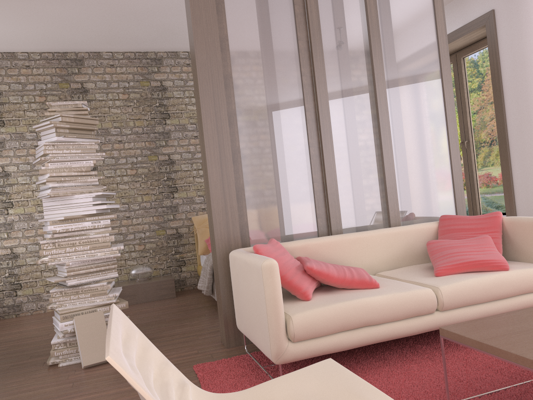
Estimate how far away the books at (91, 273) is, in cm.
385.3
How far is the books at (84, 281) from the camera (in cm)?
383.4
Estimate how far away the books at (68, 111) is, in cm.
388.0
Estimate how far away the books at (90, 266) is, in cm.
383.5
